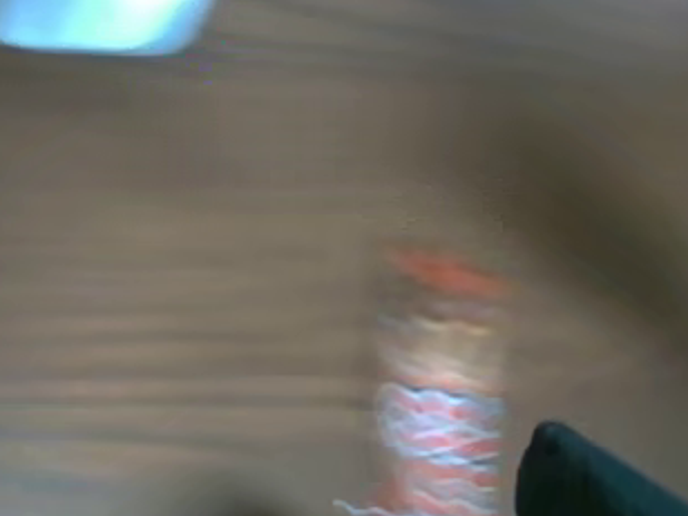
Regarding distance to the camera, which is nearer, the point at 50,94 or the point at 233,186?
the point at 50,94

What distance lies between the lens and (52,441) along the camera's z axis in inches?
11.71

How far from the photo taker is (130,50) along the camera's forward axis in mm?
345

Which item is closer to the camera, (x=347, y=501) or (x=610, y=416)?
(x=347, y=501)

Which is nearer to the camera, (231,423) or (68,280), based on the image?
(68,280)

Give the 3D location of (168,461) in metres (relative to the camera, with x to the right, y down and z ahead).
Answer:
(-0.078, 0.090, 0.319)

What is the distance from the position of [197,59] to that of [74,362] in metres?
0.164

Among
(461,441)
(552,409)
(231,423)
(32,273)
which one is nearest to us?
(32,273)

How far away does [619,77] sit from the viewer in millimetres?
509

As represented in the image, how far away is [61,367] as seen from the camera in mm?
304

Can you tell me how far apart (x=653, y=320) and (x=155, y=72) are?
0.332 m

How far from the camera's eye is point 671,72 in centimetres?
53.5

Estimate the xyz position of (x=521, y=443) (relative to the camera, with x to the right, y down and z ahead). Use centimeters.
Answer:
(9.2, 9.8, 41.0)

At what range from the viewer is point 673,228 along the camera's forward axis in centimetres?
50.1

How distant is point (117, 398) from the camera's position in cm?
31.3

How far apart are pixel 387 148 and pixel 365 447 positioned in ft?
0.522

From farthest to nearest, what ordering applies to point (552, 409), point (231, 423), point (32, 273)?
point (552, 409) > point (231, 423) > point (32, 273)

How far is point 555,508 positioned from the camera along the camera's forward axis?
92 mm

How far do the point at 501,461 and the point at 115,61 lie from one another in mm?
286

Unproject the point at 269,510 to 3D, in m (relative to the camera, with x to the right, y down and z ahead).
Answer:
(-0.035, 0.115, 0.337)

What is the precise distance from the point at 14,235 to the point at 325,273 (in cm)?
15.3

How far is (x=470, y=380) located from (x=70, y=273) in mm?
215

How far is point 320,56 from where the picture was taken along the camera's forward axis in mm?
398
